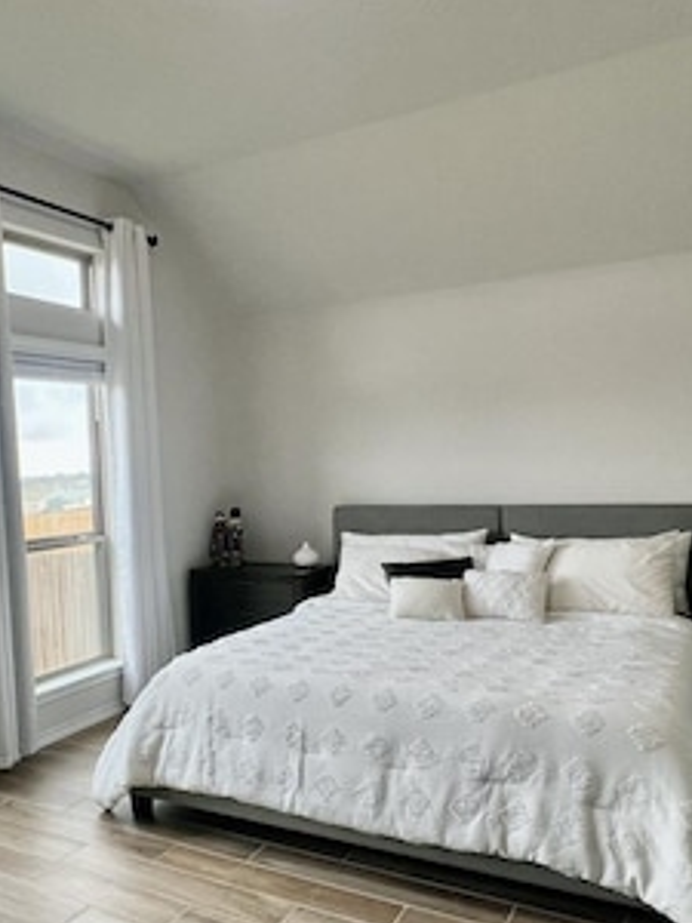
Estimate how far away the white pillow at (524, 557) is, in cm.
390.0
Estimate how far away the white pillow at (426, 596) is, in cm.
364.1
